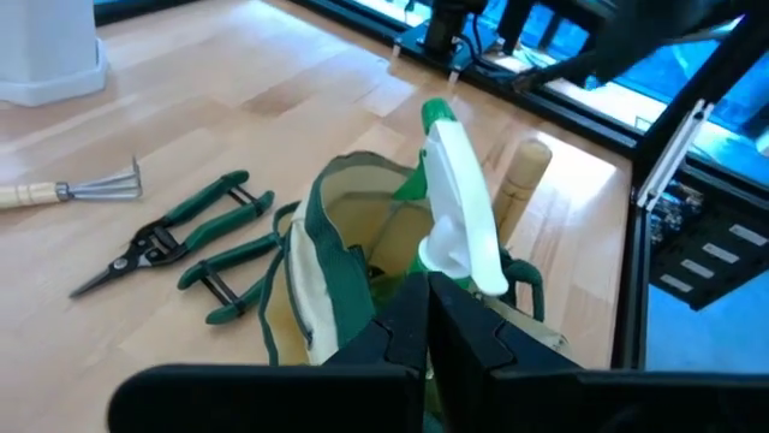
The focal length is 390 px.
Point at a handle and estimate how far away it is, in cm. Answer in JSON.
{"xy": [204, 199], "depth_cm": 34.9}
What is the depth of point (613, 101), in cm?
66.5
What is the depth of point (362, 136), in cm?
47.6
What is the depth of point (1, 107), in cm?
38.1
